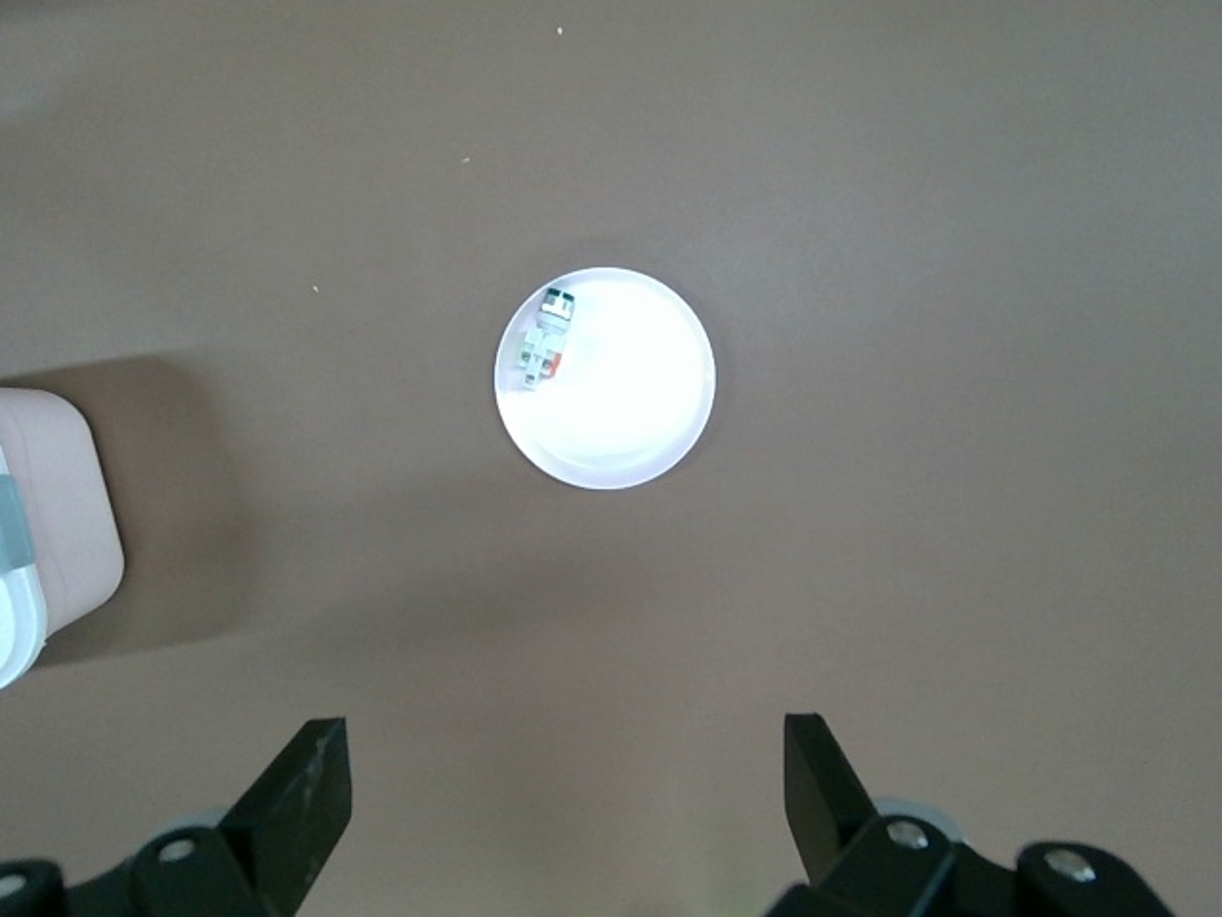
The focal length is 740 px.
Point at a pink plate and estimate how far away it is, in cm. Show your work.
Location: (642, 411)
Edge pixels: (605, 268), (605, 490)
Size in pixels = 490 - 268 = 222 px
Actual size: about 18.5 cm
Distance from the camera = focal length * actual size / size in pixels = 740 * 18.5 / 222 = 61.7 cm
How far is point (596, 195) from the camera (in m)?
0.614
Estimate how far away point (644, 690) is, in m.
0.671
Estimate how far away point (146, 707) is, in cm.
67.6
